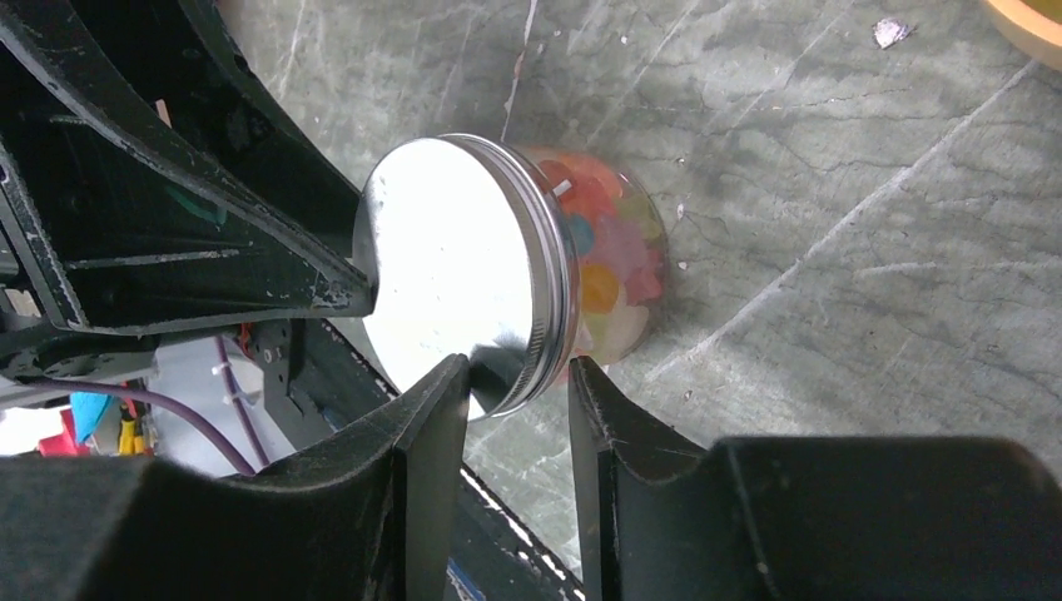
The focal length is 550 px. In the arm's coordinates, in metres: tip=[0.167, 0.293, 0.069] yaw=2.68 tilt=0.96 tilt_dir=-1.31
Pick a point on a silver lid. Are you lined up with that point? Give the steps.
Silver lid: at (477, 269)
Going straight down, the gripper lands at: (519, 366)
Gap right in the image ≈ -0.007 m
Gap up in the image ≈ 0.027 m
Image right, in the arm's axes = (cos(yaw), sin(yaw)) = (cos(2.68), sin(2.68)) = (-0.895, 0.445)
Image up, in the arm's axes = (-sin(yaw), cos(yaw)) = (-0.445, -0.895)
Move = gap right × image right + gap up × image up = -0.007 × (-0.895, 0.445) + 0.027 × (-0.445, -0.895) = (-0.006, -0.027) m
Goal = tip + move = (0.167, 0.293) + (-0.006, -0.027) = (0.161, 0.266) m
Distance to move = √((-0.006)² + (-0.027)²) = 0.028 m
Lined up (within 0.02 m)? 0.028 ≥ 0.02, so no
